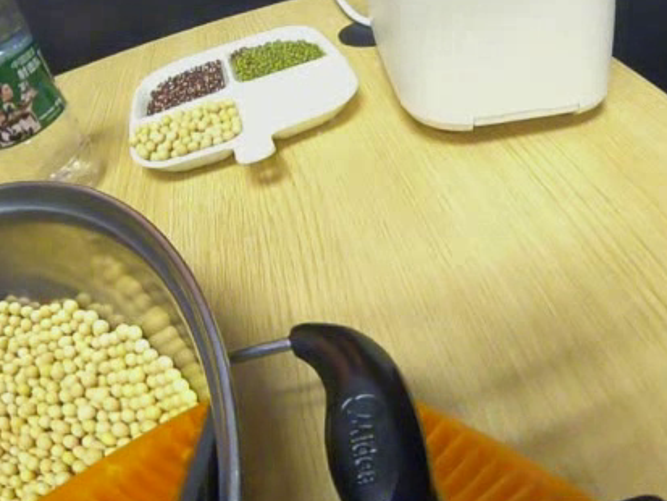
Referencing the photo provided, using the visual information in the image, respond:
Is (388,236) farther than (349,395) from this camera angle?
Yes

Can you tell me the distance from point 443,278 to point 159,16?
522 mm

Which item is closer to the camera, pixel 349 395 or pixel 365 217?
pixel 349 395

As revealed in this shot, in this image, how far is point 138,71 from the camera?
43.9cm

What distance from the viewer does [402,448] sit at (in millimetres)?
110

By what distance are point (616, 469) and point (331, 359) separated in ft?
0.361

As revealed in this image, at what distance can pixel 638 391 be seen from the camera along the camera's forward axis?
6.30 inches

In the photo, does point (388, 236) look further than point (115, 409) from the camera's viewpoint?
Yes

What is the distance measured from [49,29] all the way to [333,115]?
1.458 feet

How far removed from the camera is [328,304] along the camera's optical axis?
0.721ft

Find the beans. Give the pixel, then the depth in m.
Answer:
[8,416], 0.182 m

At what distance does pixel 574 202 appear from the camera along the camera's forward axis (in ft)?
0.750

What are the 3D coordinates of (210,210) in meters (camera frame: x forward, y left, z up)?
(0.278, 0.067, 0.024)

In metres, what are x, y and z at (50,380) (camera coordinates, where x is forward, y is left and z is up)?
(0.191, 0.117, -0.066)

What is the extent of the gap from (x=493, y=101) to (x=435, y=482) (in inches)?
8.37

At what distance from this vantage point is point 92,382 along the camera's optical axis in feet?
0.618

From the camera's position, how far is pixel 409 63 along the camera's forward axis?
0.828 feet

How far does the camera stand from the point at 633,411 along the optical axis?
0.156 m
